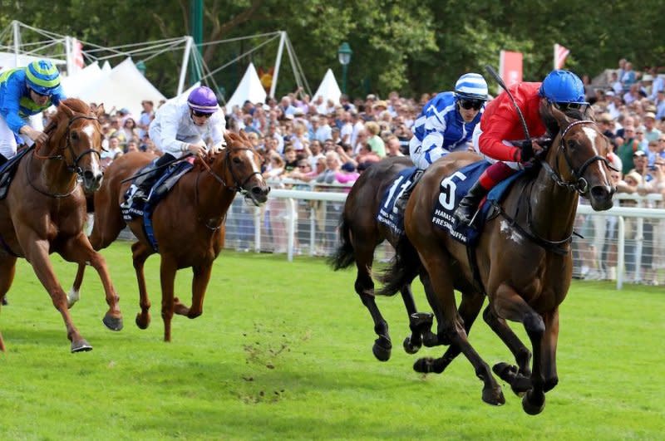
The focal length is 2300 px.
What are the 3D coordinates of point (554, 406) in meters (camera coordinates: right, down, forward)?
(1.41, 1.18, 14.63)

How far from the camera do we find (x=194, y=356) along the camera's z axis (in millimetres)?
17344

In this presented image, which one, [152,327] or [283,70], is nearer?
[152,327]

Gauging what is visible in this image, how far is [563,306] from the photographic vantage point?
24.0 meters

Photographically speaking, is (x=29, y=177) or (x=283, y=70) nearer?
(x=29, y=177)

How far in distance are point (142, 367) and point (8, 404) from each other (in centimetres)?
261

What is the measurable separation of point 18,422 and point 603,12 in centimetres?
5242

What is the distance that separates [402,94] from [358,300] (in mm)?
44087

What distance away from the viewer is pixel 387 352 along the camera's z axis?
55.5 feet

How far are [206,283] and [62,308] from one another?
9.00 ft

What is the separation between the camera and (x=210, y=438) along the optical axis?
41.5 ft

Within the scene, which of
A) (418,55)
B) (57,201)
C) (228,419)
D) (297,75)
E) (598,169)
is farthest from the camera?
(418,55)

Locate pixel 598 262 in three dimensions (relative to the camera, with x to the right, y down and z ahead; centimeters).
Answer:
(316, 49, 2739)

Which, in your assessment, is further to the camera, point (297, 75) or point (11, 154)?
point (297, 75)

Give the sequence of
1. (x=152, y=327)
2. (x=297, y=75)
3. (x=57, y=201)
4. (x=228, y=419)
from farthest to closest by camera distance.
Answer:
1. (x=297, y=75)
2. (x=152, y=327)
3. (x=57, y=201)
4. (x=228, y=419)

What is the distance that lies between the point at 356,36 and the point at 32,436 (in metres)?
54.1

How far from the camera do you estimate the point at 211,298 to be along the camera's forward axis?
24047mm

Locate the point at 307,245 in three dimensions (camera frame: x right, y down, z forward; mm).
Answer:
(-339, 345, 31828)

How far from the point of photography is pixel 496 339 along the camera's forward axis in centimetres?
1986

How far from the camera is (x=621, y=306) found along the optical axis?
24.1 meters

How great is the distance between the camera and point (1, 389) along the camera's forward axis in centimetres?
1465

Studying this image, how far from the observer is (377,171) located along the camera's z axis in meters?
18.4

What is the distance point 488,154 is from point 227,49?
59076 millimetres
